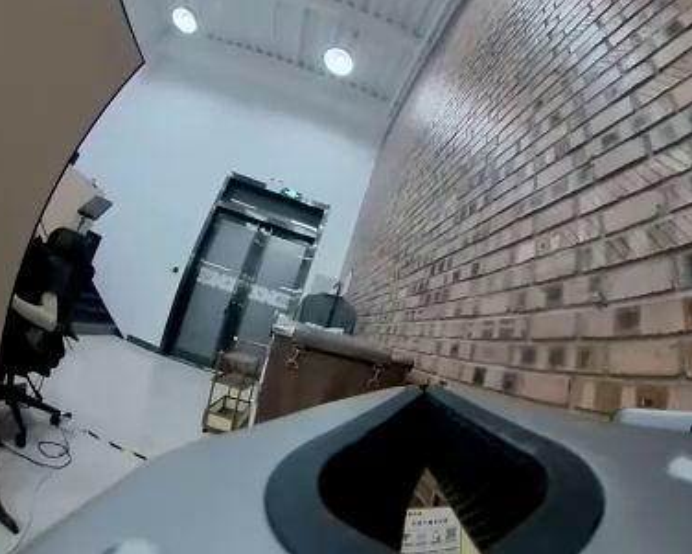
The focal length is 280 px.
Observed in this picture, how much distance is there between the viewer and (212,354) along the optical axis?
415.6 cm

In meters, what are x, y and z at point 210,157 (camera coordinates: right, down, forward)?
(-2.427, -2.011, 4.597)

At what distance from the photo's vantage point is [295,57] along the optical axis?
4899mm

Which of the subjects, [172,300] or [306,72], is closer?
[172,300]

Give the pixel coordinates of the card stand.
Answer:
[429,542]

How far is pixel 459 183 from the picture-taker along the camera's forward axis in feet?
3.444

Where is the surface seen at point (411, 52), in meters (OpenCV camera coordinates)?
(0.955, -3.998, 3.979)

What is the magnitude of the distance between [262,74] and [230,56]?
90.0 centimetres

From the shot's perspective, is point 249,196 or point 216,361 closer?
point 216,361

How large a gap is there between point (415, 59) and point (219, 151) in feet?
12.083

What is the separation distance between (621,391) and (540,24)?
4.186 feet

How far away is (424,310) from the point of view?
1046mm

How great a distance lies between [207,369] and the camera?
4100 mm

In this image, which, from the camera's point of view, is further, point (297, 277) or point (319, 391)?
point (297, 277)

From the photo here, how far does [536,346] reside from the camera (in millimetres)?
458

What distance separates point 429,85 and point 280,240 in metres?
3.225

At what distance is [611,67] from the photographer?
0.343 m

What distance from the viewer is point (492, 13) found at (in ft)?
3.983
